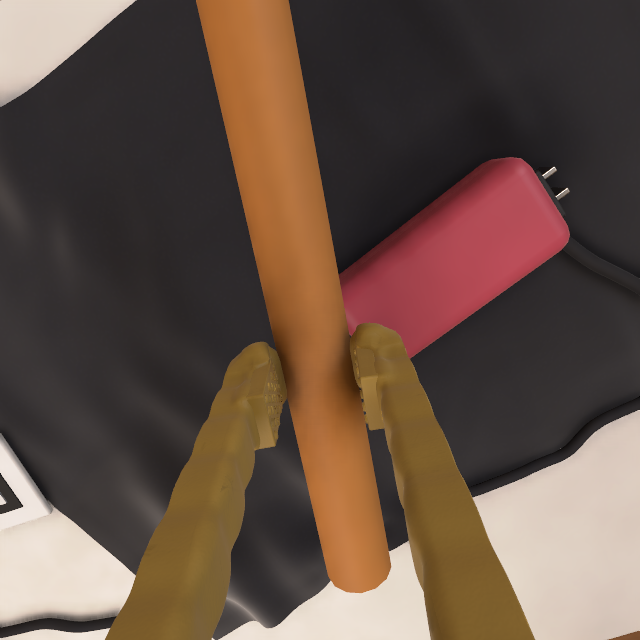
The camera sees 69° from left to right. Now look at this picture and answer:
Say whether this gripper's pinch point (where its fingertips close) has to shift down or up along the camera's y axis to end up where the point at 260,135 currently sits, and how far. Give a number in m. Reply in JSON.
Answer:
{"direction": "up", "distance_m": 0.073}

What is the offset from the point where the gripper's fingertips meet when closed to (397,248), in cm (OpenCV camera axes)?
(3.9, -5.3, 5.6)

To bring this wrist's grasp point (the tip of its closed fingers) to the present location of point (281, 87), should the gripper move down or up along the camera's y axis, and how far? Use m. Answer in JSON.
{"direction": "up", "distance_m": 0.087}

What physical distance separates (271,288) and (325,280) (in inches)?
0.73

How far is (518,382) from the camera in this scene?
294mm

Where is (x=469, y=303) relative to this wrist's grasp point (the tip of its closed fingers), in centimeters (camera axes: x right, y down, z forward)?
(7.6, -2.6, 6.0)

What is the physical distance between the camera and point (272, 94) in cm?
13.7

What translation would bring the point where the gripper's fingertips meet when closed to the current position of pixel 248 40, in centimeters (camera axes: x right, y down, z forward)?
(-2.0, -9.8, -4.0)

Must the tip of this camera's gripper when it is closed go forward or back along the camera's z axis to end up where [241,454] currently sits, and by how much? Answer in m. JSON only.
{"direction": "back", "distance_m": 0.054}

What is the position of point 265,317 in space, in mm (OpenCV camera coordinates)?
(-33, -2, 280)

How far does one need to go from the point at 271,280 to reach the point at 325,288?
0.018 metres

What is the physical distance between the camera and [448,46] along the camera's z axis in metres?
0.238

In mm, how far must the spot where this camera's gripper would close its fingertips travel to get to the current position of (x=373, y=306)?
70

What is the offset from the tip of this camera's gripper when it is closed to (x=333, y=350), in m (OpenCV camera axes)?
(0.005, -0.007, -0.012)

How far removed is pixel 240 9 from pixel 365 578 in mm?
203

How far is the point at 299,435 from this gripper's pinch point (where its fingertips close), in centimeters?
2.7

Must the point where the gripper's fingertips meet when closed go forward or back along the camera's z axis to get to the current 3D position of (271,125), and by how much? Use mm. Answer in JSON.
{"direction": "back", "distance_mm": 34}

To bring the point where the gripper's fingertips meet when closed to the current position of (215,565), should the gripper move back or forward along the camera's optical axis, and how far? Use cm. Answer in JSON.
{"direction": "back", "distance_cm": 8.8}

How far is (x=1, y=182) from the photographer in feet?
0.818

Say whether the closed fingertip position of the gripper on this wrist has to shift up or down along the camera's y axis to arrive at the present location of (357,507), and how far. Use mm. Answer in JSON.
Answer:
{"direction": "down", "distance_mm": 54}
